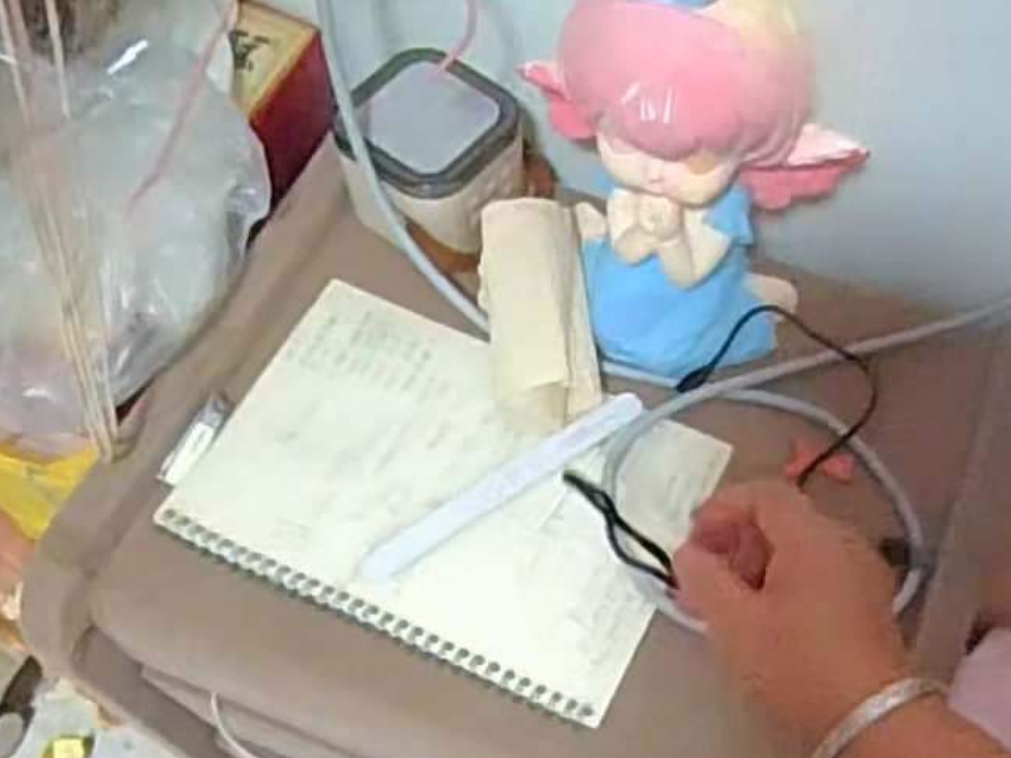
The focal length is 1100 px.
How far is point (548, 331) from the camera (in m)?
0.577
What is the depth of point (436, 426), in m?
0.574
